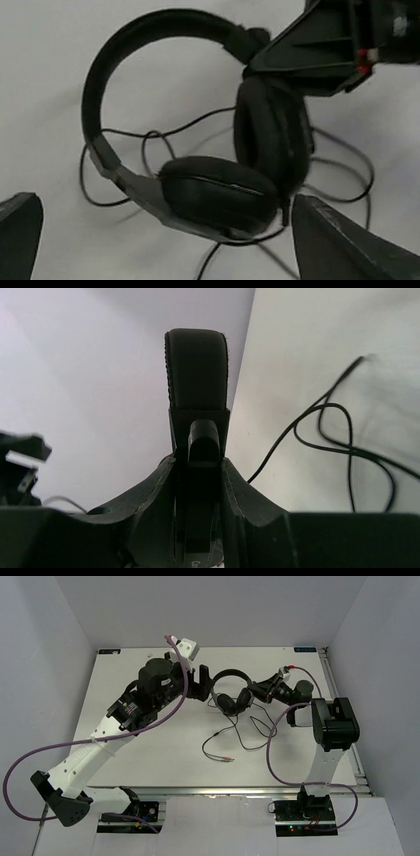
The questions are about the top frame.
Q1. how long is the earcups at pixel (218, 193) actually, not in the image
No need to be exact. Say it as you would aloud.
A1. Three inches.

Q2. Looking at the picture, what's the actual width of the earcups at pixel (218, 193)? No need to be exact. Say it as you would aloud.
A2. Two inches.

